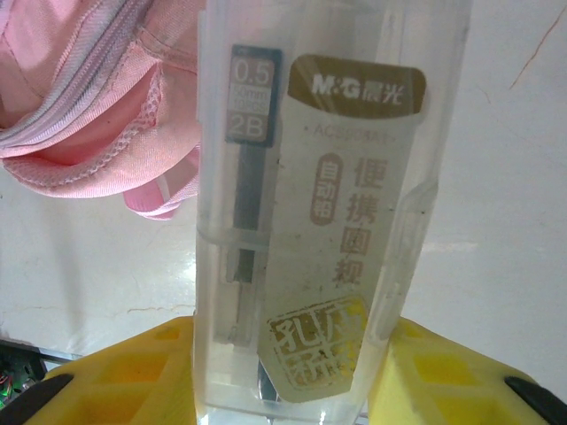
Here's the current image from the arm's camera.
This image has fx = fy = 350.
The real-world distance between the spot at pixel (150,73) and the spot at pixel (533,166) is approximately 18.2 cm.
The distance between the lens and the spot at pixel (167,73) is 15.1 cm.
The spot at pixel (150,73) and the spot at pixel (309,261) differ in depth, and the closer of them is the spot at pixel (309,261).
